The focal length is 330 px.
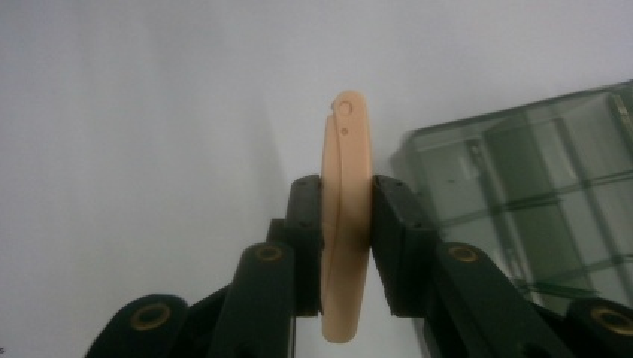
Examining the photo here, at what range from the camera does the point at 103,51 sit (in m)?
0.197

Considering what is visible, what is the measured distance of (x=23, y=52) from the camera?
0.631ft

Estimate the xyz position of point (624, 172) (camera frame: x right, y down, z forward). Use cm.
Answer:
(17.8, -0.4, 18.6)

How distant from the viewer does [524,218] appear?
185mm

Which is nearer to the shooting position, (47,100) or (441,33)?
(47,100)

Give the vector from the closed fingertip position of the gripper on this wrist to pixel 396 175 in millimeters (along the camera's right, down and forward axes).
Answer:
(40, -9, 84)

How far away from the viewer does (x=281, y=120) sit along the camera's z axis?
197 mm

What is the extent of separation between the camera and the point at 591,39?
0.226 m

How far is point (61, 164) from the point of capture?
18.2cm

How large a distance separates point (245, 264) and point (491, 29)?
240mm

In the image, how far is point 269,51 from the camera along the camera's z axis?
205 millimetres

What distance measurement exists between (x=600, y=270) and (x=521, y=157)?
85 mm

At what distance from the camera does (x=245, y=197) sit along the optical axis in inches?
7.35

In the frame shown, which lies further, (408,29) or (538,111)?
(408,29)

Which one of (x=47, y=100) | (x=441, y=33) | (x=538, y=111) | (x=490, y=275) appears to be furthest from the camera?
(x=441, y=33)

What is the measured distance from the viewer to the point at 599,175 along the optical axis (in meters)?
0.199

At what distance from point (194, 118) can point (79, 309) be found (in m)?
0.119

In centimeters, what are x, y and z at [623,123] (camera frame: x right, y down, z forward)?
(17.2, -3.1, 18.1)

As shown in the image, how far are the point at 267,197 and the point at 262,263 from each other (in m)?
0.125

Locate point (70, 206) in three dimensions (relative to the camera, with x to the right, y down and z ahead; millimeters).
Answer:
(-136, 15, 178)

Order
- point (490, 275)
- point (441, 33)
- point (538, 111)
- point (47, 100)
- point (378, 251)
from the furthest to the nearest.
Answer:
point (441, 33) > point (47, 100) > point (538, 111) > point (378, 251) > point (490, 275)

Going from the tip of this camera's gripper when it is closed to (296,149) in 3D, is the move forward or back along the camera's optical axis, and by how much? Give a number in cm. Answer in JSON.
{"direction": "forward", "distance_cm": 8.2}

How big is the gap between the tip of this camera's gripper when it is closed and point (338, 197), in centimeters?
2.6

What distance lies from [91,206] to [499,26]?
0.926 feet

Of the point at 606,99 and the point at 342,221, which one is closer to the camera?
the point at 342,221

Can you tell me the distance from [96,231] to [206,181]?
0.065m

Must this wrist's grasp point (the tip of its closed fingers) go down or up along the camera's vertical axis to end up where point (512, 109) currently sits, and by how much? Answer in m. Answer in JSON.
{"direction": "up", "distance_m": 0.042}
